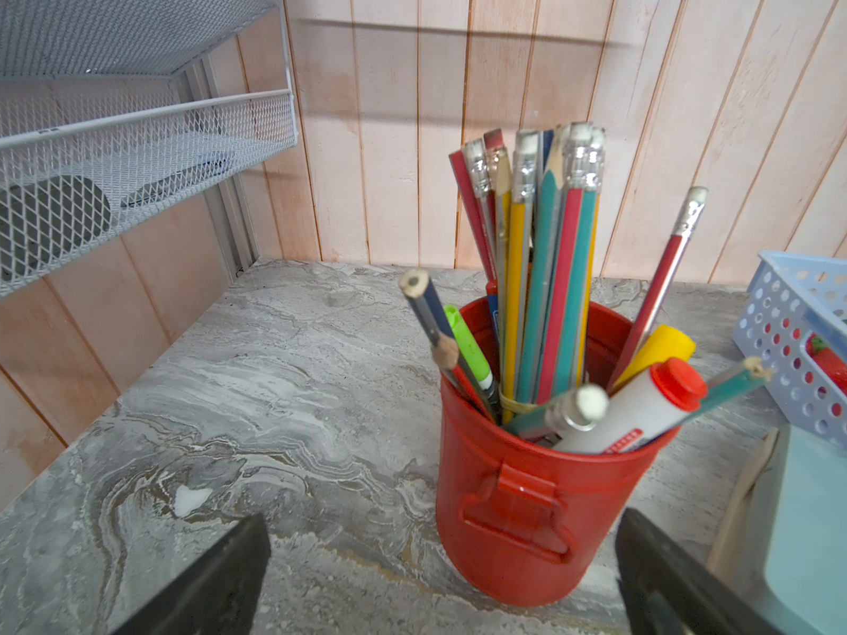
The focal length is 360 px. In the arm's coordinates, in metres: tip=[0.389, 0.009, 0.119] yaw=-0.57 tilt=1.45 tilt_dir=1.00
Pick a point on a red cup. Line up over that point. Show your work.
Red cup: at (518, 496)
Where the gripper would land: below the image
Offset right in the image ≈ 0.026 m
Offset up in the image ≈ 0.019 m
Image right, in the arm's axes = (cos(yaw), sin(yaw)) = (cos(-0.57), sin(-0.57)) = (0.842, -0.540)
Image up, in the arm's axes = (-sin(yaw), cos(yaw)) = (0.540, 0.842)
Move = offset right · image right + offset up · image up = 0.026 · (0.842, -0.540) + 0.019 · (0.540, 0.842) = (0.032, 0.002) m
Target = tip + move = (0.389, 0.009) + (0.032, 0.002) = (0.421, 0.011) m
Distance to move = √(0.032² + 0.002²) = 0.032 m
Already lined up (within 0.02 m)? 0.032 ≥ 0.02, so no
